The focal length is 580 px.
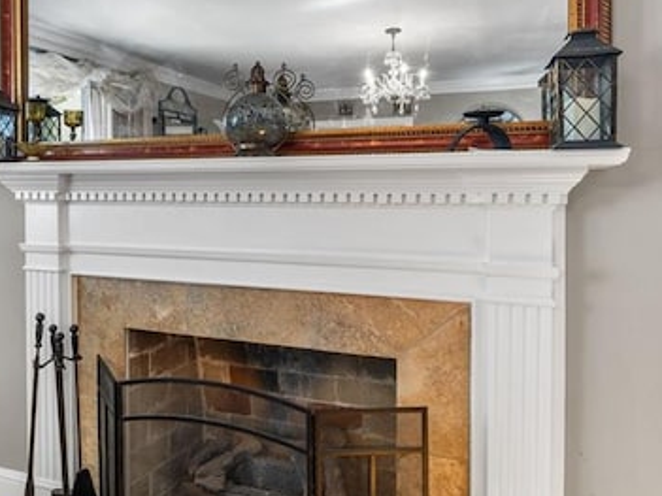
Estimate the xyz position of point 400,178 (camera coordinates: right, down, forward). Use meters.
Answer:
(0.18, -0.19, 1.59)

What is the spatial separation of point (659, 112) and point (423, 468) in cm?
109

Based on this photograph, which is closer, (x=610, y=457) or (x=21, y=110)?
(x=610, y=457)

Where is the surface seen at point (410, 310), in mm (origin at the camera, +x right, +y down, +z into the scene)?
(212, 173, 1678)

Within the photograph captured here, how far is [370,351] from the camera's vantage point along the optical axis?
172 centimetres

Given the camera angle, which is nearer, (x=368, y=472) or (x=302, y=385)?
(x=368, y=472)

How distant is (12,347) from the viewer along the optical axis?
207 centimetres

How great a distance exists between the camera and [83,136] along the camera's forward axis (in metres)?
1.92

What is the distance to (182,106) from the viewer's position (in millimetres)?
1793

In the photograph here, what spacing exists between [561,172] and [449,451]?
0.80 meters

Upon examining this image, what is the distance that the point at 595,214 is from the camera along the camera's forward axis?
157cm

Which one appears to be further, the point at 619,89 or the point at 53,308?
the point at 53,308

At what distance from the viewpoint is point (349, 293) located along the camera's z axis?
67.0 inches

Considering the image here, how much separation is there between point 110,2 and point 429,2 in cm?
104

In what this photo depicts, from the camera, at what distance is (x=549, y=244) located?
60.4 inches

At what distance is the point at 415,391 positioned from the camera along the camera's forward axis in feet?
5.54

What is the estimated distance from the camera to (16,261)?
80.4 inches

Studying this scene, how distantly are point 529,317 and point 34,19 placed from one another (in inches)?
74.4

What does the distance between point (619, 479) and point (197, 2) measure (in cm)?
178

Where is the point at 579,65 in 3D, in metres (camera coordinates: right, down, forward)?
(0.57, -0.43, 1.42)

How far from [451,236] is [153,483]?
1.27m
